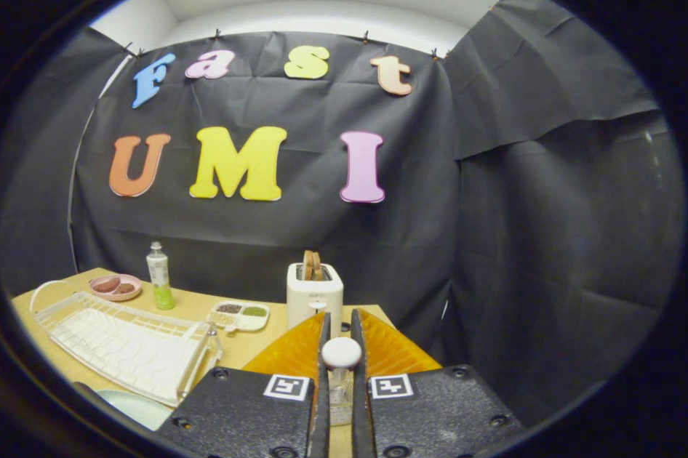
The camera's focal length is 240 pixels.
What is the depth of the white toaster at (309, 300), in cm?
50.6
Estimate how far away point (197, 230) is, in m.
0.73
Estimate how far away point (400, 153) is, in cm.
86.6
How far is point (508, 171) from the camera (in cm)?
58.6
